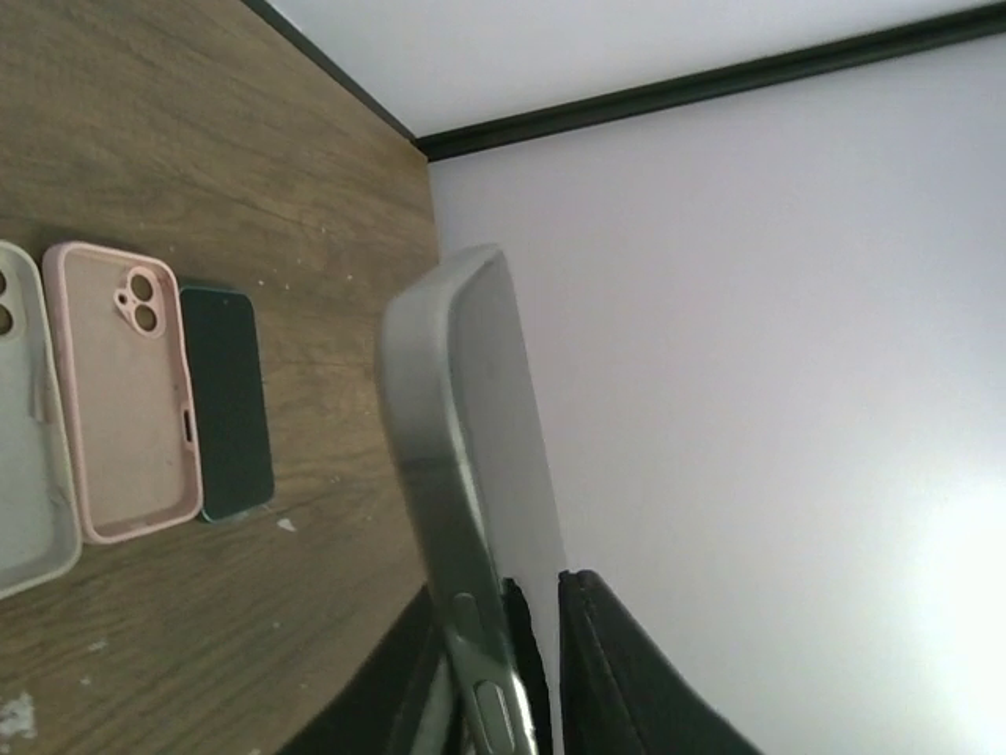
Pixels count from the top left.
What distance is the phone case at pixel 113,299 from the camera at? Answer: 330 mm
